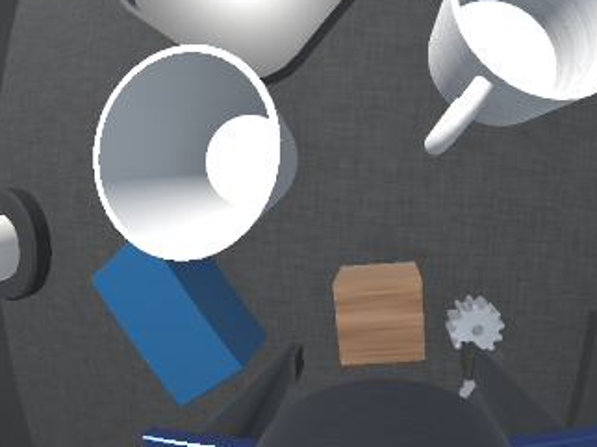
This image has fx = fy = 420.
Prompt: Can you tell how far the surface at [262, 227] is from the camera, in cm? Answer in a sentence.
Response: The estimated depth of the surface at [262, 227] from the camera is 25.9 cm.

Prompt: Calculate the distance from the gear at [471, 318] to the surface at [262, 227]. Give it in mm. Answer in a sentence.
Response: In the real scene, the gear at [471, 318] and the surface at [262, 227] are separated by 137 mm, point to point.

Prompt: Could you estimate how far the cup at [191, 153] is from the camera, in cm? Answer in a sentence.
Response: The cup at [191, 153] appears at a camera distance of 24.1 cm.

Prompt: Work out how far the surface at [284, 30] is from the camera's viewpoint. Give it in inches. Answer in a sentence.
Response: From the viewpoint of this photo, the surface at [284, 30] is 9.5 in away.

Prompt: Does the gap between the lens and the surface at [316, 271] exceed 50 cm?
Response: no

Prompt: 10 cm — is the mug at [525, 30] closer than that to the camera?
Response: no

